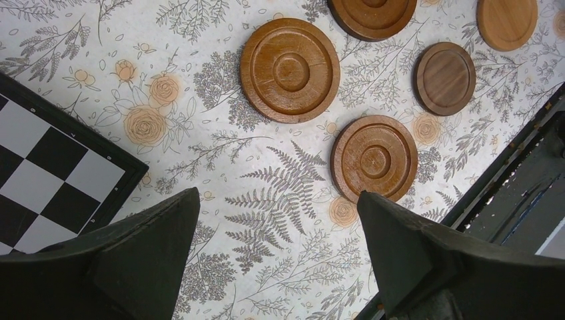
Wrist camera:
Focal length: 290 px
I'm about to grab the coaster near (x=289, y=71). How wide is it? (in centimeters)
10.7 centimeters
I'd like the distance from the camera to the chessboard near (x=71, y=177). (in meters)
0.254 meters
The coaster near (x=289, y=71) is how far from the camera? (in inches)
12.1 inches
